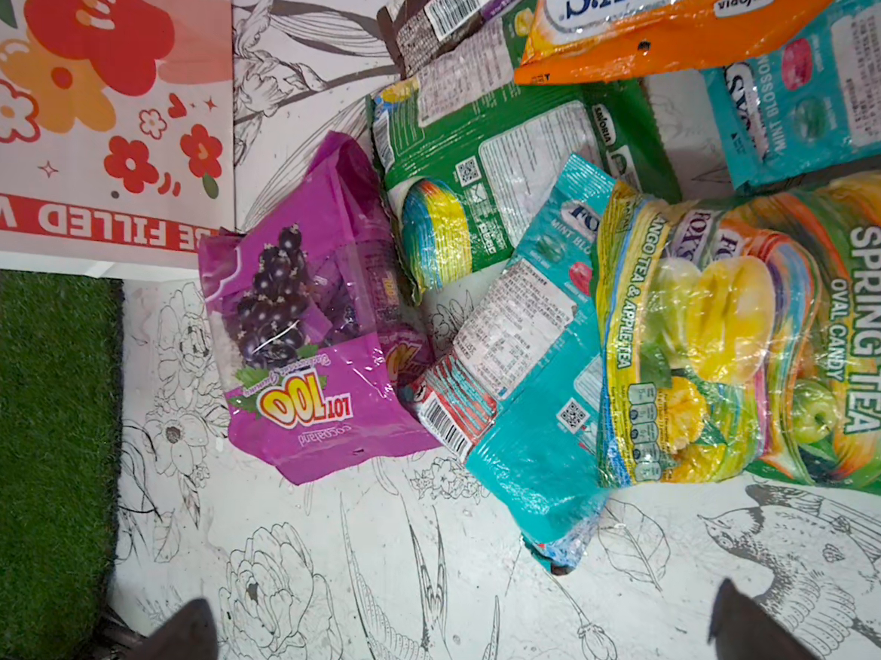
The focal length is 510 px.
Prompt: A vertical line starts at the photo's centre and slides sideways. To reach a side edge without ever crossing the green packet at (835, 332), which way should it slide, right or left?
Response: left

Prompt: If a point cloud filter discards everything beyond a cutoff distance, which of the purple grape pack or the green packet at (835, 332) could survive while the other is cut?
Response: the green packet

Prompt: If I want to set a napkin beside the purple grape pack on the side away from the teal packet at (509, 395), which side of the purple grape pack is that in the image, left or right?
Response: left

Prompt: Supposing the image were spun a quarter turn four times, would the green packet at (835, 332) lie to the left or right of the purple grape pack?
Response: right

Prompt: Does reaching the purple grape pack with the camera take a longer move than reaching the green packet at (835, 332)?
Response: yes

